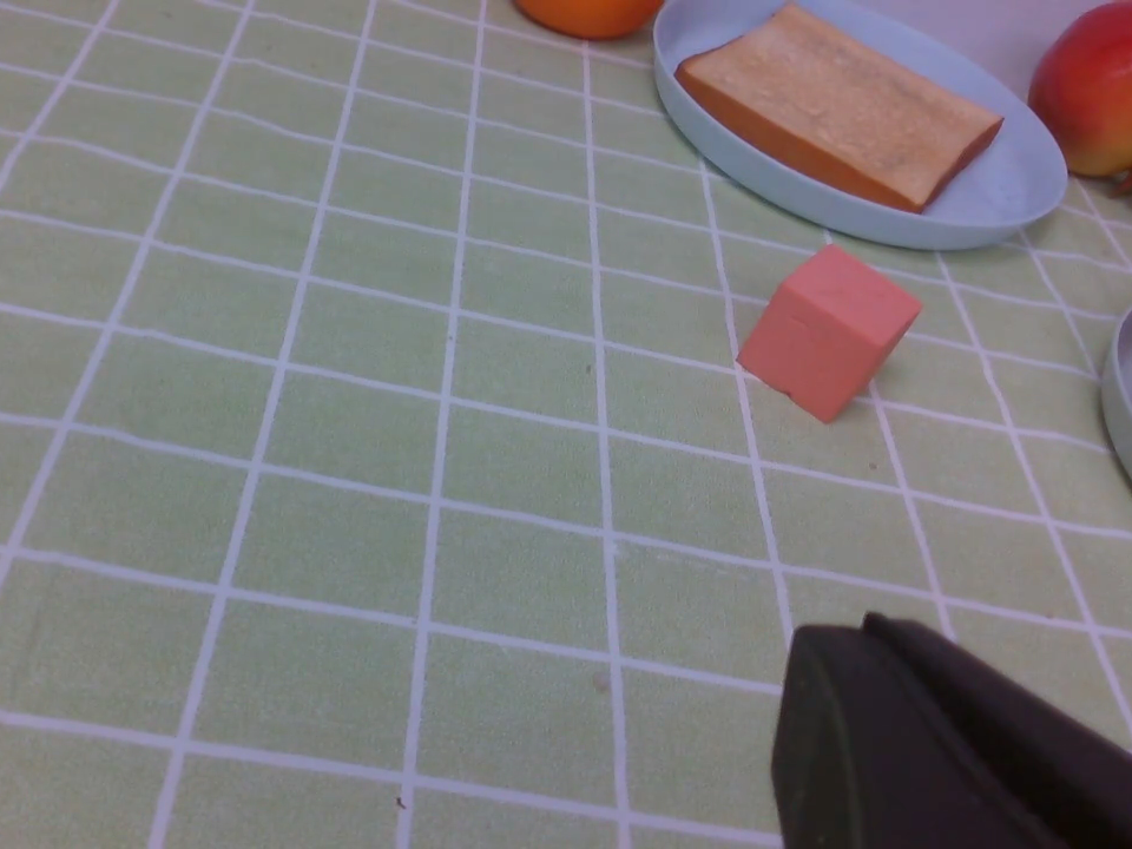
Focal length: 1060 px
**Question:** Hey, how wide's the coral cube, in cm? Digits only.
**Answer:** 3.8

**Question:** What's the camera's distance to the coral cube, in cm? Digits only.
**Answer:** 32.0

